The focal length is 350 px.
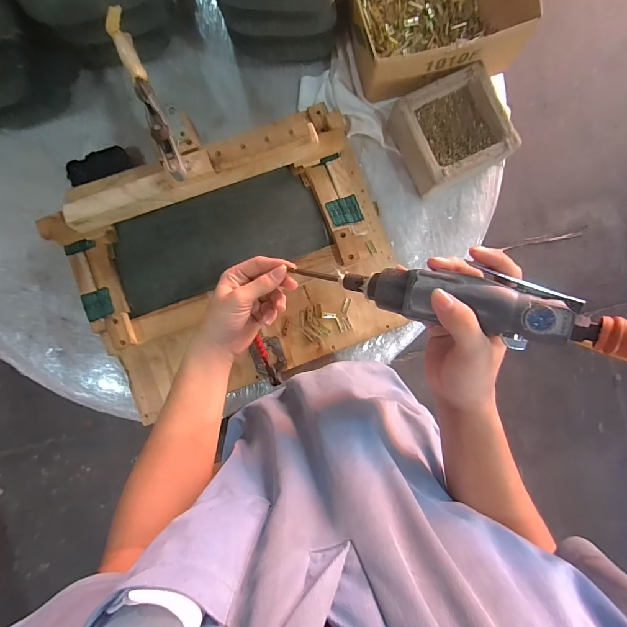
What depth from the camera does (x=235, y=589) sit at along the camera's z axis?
194mm

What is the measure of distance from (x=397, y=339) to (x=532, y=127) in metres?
1.640

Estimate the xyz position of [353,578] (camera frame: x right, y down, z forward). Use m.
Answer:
(0.022, 0.145, 0.193)

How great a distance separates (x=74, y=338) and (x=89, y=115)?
428 mm

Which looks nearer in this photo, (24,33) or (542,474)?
(24,33)

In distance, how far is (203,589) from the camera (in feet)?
0.602

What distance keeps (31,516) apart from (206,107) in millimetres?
1736

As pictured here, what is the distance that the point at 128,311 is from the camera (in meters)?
0.604

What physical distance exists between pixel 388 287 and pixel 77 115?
719 mm

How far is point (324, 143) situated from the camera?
1.972 ft

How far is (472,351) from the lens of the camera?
0.291m

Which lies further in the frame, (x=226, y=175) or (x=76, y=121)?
(x=76, y=121)

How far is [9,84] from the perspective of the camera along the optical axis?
1.890 feet

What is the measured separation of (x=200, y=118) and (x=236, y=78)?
106 millimetres

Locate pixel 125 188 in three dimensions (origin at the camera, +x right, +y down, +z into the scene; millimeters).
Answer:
(-290, -193, 541)

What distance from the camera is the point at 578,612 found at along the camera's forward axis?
0.634ft

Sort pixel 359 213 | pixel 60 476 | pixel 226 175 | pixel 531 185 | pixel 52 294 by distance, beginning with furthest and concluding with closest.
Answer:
pixel 531 185, pixel 60 476, pixel 52 294, pixel 359 213, pixel 226 175

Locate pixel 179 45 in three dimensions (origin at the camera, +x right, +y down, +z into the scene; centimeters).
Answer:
(-25.8, -51.8, 67.6)

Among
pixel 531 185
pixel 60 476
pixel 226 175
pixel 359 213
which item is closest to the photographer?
pixel 226 175

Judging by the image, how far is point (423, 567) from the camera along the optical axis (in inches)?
7.76

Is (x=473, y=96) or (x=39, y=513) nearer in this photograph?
(x=473, y=96)

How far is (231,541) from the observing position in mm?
223

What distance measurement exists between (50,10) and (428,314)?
0.696 meters
